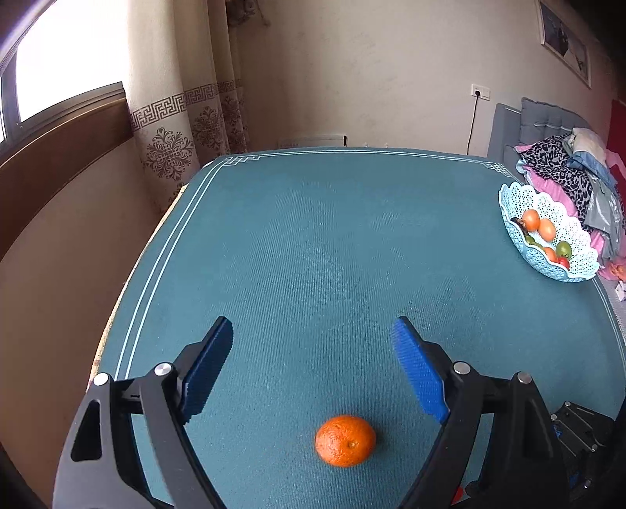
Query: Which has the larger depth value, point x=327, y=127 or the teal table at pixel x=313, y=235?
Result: Point x=327, y=127.
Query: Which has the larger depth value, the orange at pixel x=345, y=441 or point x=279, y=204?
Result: Point x=279, y=204.
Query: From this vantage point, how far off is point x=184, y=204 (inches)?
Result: 13.8 in.
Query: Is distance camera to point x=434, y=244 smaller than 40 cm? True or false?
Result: True.
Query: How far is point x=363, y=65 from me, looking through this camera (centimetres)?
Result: 103.3 cm.
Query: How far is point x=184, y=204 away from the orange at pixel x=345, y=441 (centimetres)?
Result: 38.2 cm.
